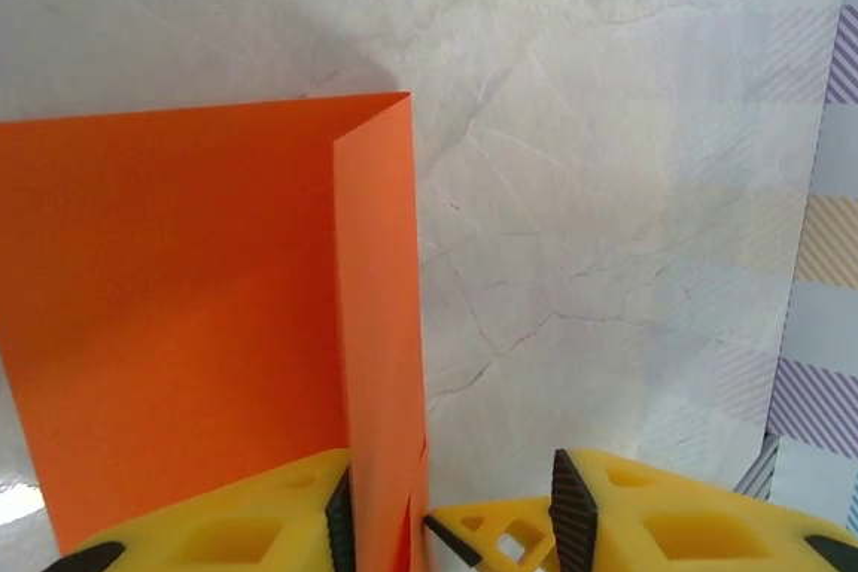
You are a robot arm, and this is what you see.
Gripper needs to face the orange paper @ (204, 268). What's the shift across and up/down in cm? Use signs: + is left and down.

(5.2, -1.8)

What's the along-axis gap between the gripper tips and the orange paper @ (204, 268) in cm?

3.8

